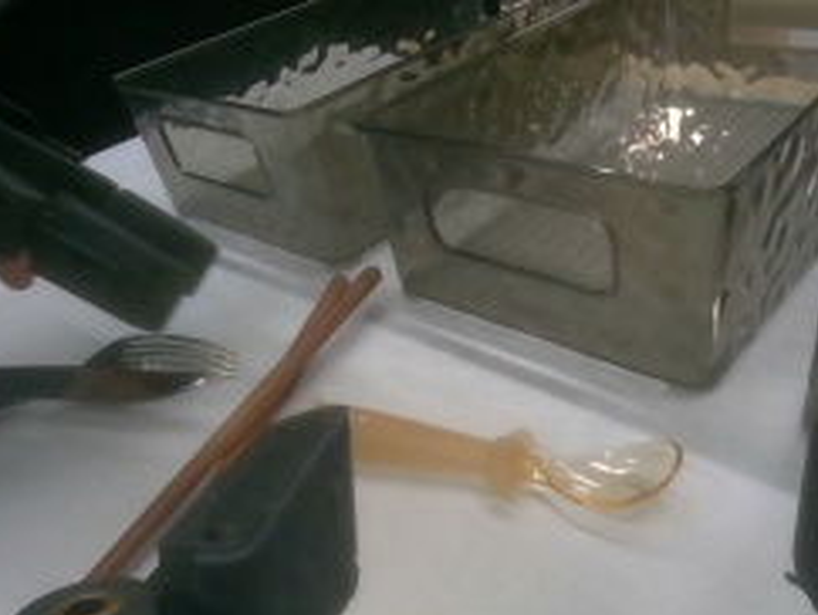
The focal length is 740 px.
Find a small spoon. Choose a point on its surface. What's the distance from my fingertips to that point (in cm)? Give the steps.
Where the fingertips would meet: at (567, 448), depth ≈ 11.2 cm
Small spoon: at (613, 481), depth ≈ 23.2 cm
Ahead = object depth − fingertip depth = 23.2 − 11.2 = 12.0 cm
Right of the fingertips ≈ 2.4 cm
Down from the fingertips ≈ 1.7 cm
Total distance = √(ahead² + right² + down²) = √(12.0² + 2.4² + 1.7²) = 12.4 cm
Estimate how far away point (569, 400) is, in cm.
26.2
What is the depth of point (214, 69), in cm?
41.8
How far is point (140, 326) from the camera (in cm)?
22.7
